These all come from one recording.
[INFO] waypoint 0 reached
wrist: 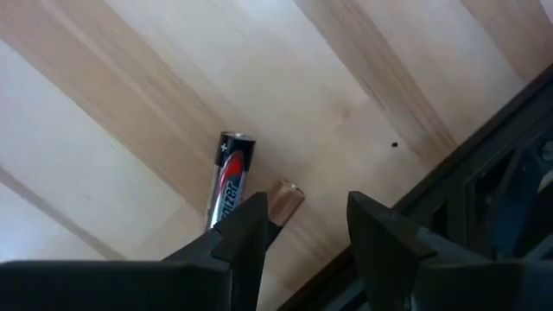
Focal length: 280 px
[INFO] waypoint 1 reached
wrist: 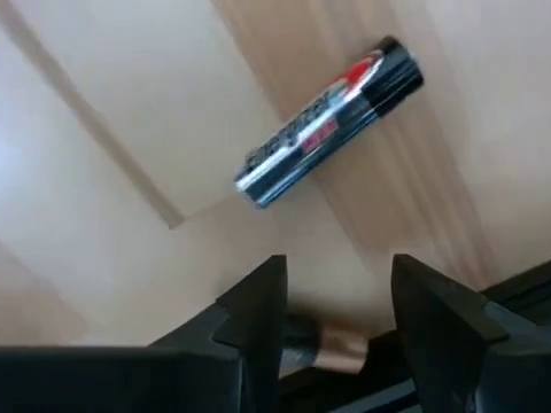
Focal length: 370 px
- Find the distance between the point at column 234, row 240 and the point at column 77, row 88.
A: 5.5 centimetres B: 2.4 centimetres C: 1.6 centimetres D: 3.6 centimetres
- A
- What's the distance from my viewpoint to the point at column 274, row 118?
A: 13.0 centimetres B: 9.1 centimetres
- B
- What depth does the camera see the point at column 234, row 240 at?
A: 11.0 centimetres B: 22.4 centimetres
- A
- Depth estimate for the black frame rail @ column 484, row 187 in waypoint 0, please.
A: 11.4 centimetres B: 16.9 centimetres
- A
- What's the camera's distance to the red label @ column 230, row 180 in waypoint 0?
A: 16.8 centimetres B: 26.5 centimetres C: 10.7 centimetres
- C
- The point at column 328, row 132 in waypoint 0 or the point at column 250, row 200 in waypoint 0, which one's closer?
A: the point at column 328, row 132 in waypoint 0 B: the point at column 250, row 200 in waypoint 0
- B
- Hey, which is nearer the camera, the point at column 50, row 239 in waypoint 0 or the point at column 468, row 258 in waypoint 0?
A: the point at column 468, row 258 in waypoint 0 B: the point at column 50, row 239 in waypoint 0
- A
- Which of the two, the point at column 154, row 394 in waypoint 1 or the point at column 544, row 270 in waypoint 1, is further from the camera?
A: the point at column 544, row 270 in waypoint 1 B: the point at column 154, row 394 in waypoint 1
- A
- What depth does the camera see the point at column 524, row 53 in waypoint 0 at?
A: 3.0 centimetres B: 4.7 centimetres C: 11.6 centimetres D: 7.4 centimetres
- C
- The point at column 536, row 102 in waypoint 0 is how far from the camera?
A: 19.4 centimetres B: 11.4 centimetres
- B
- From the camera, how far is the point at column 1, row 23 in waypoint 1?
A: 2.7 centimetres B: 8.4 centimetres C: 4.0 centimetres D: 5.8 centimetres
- B
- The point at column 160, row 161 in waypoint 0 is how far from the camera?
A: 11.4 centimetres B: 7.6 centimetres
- A
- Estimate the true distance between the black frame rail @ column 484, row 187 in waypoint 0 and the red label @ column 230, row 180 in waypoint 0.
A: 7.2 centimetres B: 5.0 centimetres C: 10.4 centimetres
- C
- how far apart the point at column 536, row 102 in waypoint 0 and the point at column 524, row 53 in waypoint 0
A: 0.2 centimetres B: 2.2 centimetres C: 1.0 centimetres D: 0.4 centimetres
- B
